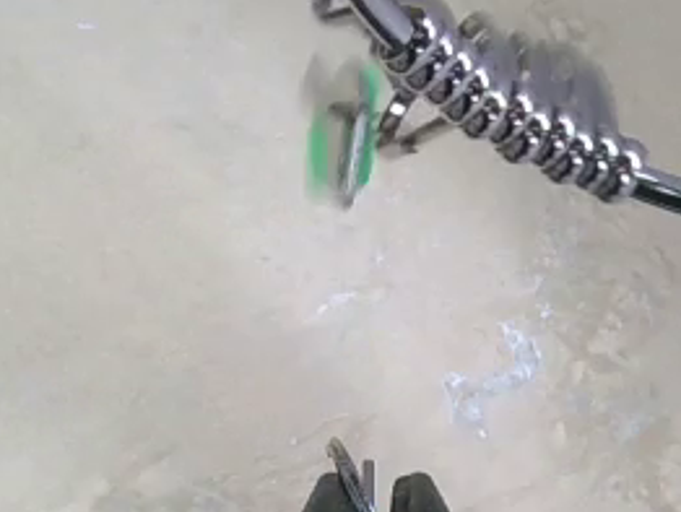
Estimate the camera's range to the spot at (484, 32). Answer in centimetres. Around 47.5 cm.
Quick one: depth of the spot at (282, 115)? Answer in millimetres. I'd estimate 447 mm.
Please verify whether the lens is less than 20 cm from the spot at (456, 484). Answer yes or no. no
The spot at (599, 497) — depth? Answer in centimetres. Close to 50.9 cm.
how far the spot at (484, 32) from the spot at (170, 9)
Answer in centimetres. About 14.1 cm.
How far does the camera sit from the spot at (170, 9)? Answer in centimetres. About 43.1 cm from the camera.
